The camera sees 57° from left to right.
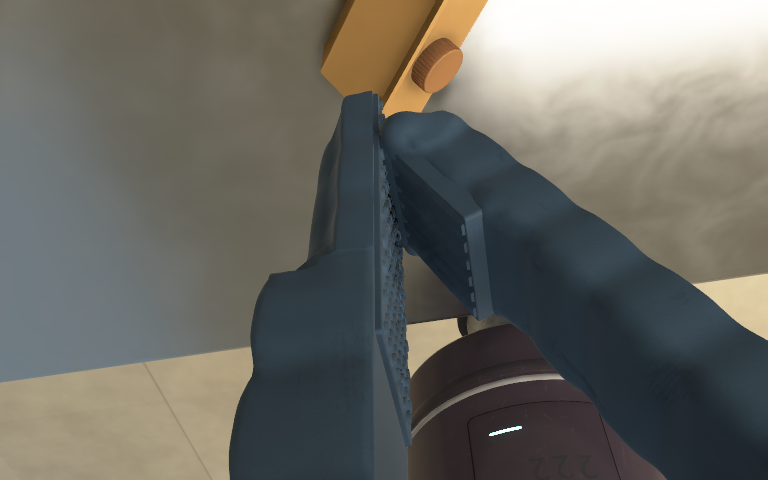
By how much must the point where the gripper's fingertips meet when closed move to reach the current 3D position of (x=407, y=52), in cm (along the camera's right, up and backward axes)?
(1.1, 7.7, -19.2)

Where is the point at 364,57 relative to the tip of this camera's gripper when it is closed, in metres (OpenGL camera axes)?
(-0.013, 0.079, -0.212)

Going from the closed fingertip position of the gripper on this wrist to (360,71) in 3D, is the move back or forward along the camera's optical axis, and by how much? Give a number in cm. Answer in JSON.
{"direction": "forward", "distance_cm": 21.6}

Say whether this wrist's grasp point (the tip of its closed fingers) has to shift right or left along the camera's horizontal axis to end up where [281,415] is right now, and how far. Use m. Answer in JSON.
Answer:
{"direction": "left", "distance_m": 0.018}

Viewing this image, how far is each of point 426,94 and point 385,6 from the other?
0.066m

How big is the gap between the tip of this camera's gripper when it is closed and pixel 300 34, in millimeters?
290

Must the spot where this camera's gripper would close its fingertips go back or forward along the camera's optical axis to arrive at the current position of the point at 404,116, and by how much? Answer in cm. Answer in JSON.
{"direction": "back", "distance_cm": 3.2}

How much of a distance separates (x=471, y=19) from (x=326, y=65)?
0.300ft

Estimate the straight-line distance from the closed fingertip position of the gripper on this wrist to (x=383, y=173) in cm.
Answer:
4.0

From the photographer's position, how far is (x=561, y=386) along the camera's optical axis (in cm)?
68.9

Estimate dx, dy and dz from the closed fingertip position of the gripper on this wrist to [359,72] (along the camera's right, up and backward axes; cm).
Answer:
(-1.7, 7.2, -21.7)

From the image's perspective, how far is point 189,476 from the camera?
7.560 feet

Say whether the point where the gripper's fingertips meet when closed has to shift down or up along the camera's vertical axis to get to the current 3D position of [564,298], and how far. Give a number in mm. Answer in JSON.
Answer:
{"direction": "down", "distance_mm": 38}

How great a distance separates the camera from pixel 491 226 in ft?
0.477

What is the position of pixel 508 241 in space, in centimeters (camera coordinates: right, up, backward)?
(2.5, 0.0, -14.2)

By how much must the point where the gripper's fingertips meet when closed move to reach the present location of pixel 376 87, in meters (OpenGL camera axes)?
(-0.006, 0.062, -0.210)

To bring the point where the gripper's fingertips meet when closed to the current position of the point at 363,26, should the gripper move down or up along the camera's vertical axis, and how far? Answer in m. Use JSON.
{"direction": "up", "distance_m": 0.097}

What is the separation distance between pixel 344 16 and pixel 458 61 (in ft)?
0.246

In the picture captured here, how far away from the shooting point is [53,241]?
0.567 metres

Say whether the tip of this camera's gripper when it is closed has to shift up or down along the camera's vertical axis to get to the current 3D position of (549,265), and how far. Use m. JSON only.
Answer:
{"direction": "down", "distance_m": 0.032}
